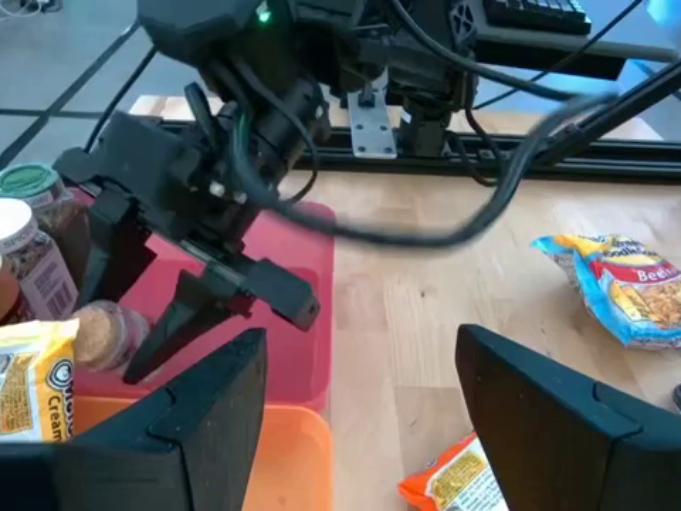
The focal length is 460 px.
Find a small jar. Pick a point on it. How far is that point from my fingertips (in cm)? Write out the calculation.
Where the fingertips would meet: at (358, 340), depth ≈ 11.0 cm
Small jar: at (111, 324), depth ≈ 24.7 cm
Ahead = object depth - fingertip depth = 24.7 - 11.0 = 13.7 cm
Right of the fingertips ≈ -12.0 cm
Down from the fingertips ≈ 1.6 cm
Straight-line distance = √(ahead² + right² + down²) = √(13.7² + (-12.0)² + 1.6²) = 18.3 cm
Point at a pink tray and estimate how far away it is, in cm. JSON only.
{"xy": [301, 250], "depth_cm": 41.9}
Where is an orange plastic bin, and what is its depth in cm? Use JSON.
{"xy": [291, 480], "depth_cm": 28.4}
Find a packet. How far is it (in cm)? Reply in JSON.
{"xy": [644, 298], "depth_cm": 34.9}
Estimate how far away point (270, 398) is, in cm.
32.5
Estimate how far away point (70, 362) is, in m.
0.235
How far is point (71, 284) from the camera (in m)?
0.345
